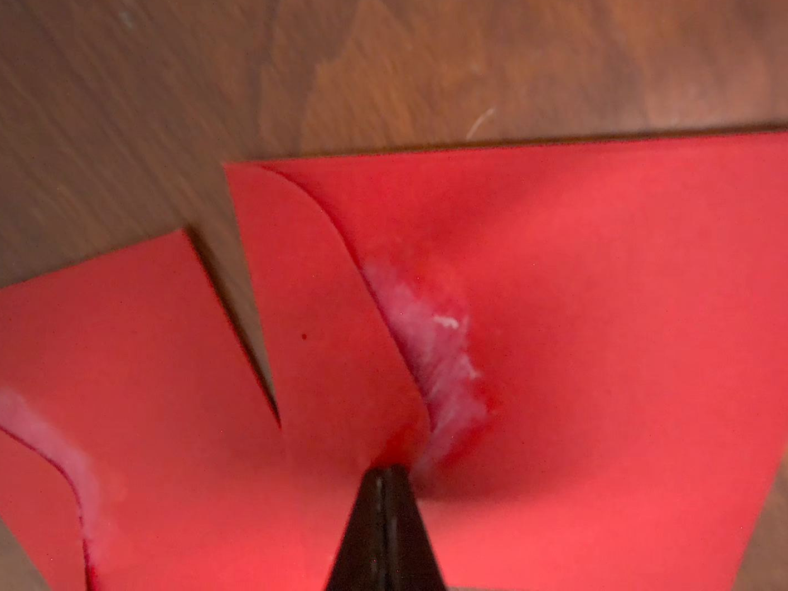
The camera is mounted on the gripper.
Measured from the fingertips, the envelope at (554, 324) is five centimetres away.
